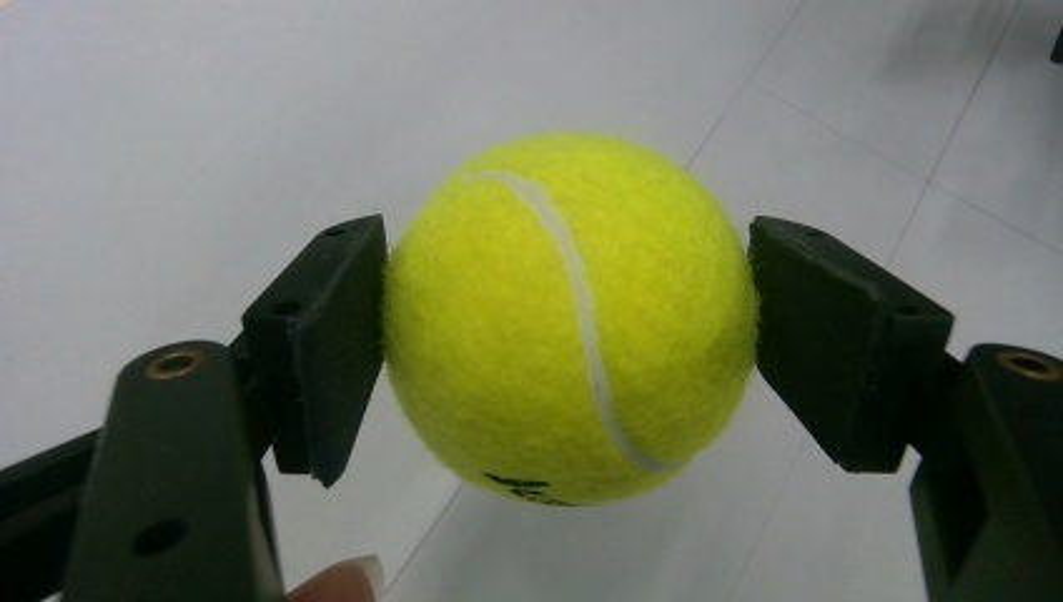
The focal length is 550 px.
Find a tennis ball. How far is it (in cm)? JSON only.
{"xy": [570, 297], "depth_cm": 6.3}
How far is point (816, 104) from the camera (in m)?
0.26
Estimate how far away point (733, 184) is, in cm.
23.9
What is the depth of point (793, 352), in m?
0.09
